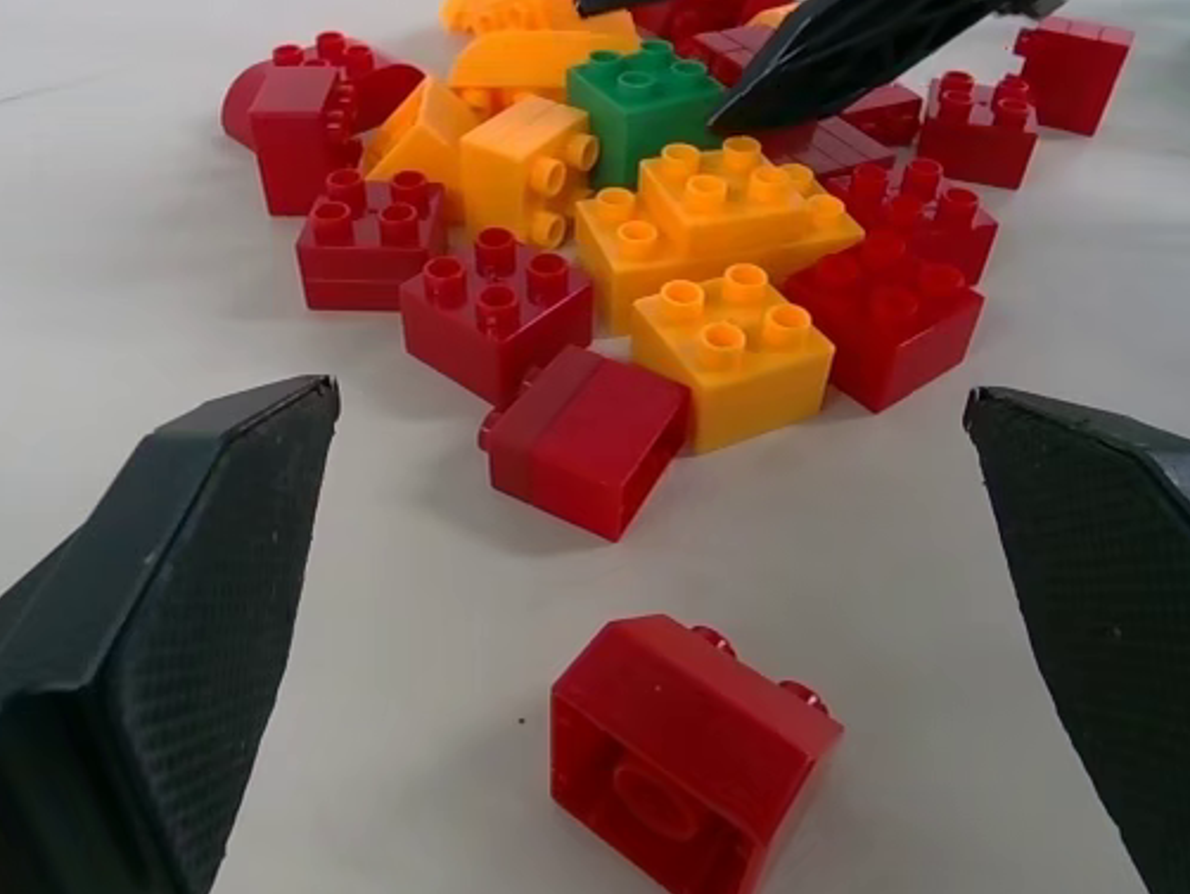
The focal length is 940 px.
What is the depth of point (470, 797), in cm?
13.2
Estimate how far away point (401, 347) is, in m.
0.213
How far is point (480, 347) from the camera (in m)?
0.190
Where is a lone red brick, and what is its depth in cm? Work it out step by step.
Pixel: (686, 755)
Opposite edges: (556, 681), (784, 821)
Span in the image = sqrt((784 - 556)^2 + (821 - 681)^2) = 268 px
True span: about 3.2 cm
Depth = focal length * true span / span in the image = 940 * 3.2 / 268 = 11.2 cm
